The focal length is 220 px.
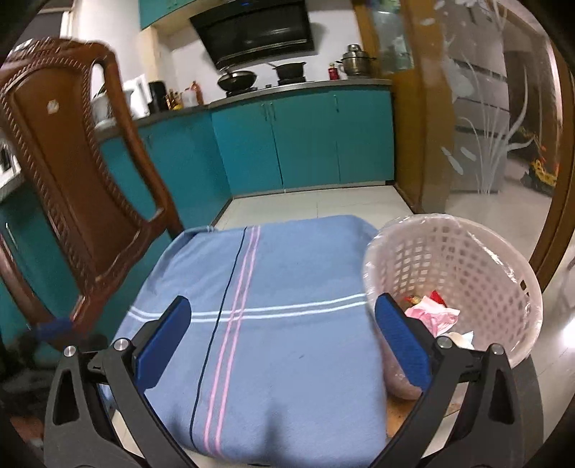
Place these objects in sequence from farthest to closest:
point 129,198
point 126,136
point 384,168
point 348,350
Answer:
point 384,168, point 129,198, point 126,136, point 348,350

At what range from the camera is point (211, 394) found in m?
0.19

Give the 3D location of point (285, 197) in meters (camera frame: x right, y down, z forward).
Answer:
(0.007, -0.261, 1.591)

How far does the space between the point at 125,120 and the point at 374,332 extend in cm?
58.5

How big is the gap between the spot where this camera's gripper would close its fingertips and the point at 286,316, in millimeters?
163

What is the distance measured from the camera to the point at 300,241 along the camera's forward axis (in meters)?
0.41

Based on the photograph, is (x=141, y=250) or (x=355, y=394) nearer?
(x=355, y=394)

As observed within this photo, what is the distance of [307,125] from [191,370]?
1.46m

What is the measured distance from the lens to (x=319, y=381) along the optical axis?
0.19 metres

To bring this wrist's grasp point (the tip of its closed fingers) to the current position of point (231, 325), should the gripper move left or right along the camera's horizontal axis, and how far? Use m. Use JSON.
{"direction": "left", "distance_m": 0.074}

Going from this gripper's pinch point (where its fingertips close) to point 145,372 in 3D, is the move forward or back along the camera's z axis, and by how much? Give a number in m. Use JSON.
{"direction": "back", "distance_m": 0.072}

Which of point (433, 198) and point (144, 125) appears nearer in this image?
point (144, 125)

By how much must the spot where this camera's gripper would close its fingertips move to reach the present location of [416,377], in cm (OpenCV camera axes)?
(4.8, 1.7, -7.0)

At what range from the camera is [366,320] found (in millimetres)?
242

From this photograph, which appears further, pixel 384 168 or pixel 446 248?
pixel 384 168

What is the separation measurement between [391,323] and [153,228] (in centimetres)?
45.3

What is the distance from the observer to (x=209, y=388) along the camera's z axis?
200 mm

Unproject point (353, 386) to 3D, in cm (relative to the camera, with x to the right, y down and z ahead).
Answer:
(7.1, 15.6, 17.8)

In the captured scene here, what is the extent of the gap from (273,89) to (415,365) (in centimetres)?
151.6

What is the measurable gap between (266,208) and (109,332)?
4.261 ft

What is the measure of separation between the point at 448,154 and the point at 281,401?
1005mm

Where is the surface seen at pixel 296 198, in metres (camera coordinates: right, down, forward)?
(0.083, -0.253, 1.561)

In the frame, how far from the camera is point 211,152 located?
138.0 cm

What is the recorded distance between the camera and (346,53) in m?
1.28

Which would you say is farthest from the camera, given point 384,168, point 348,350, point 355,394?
point 384,168

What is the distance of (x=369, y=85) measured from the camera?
1119 mm

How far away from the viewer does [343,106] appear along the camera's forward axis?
1.23 meters
